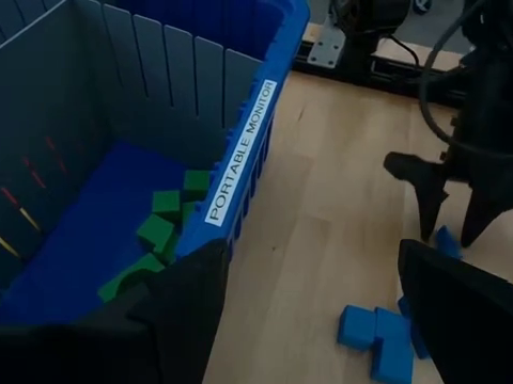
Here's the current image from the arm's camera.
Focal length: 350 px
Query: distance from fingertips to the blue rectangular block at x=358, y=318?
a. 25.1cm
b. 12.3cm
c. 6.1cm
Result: a. 25.1cm
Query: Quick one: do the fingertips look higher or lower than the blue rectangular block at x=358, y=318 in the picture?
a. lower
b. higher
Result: b. higher
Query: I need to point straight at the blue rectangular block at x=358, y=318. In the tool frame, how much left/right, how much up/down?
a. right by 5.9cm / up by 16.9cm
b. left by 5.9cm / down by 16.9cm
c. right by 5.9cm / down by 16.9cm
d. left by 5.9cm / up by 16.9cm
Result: c. right by 5.9cm / down by 16.9cm
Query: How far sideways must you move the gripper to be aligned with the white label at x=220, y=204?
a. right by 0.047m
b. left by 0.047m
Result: b. left by 0.047m
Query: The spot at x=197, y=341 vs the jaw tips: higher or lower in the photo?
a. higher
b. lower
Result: b. lower
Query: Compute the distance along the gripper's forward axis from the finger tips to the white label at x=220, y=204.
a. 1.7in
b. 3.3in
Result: b. 3.3in
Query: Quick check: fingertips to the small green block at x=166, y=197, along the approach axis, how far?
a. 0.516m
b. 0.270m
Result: b. 0.270m
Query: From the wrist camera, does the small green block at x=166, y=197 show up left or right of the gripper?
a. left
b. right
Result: a. left
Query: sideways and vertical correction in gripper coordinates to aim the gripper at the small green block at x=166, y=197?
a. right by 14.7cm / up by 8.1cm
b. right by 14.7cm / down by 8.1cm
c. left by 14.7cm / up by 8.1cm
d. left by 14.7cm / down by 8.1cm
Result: d. left by 14.7cm / down by 8.1cm
